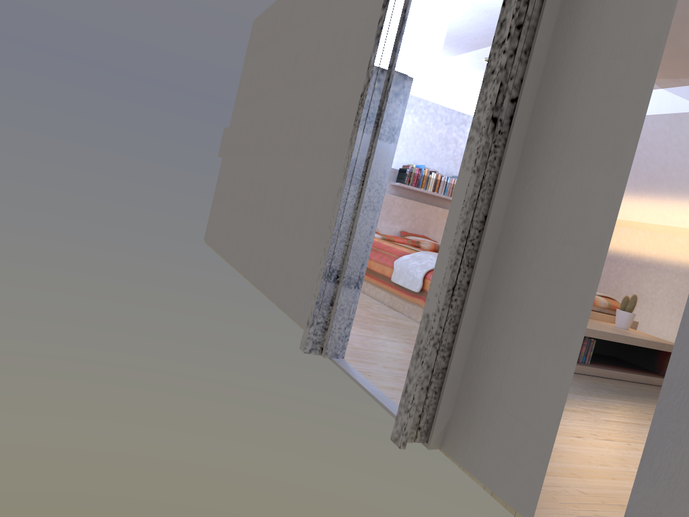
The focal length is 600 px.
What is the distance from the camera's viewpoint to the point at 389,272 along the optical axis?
190 inches

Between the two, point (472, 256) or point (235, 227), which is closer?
point (472, 256)

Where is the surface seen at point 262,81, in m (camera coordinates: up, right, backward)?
(1.58, -0.73, -5.35)

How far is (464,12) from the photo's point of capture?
15.2 feet

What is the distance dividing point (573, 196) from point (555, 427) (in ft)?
2.00

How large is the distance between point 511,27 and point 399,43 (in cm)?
95

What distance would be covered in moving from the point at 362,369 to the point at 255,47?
4321 mm

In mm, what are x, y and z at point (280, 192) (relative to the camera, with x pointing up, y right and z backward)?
(462, -443, -4158)

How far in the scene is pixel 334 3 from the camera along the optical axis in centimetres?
388

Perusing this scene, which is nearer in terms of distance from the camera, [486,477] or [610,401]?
[486,477]

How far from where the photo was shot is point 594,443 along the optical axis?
93.8 inches

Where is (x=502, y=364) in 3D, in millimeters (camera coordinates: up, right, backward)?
(-309, 460, -1741)

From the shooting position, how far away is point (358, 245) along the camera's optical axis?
8.79ft

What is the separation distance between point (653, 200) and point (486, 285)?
5061 millimetres

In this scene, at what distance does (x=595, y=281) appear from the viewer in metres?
1.49

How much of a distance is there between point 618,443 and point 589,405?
1.90 feet

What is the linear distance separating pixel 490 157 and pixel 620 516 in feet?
3.65

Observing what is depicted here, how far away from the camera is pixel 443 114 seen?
733 centimetres

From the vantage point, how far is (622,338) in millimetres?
3980

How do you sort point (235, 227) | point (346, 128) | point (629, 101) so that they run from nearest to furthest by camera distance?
point (629, 101), point (346, 128), point (235, 227)

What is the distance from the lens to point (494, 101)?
5.75 ft

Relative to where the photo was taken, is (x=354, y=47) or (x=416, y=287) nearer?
(x=354, y=47)

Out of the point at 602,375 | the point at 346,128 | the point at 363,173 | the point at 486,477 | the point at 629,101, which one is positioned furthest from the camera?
the point at 602,375
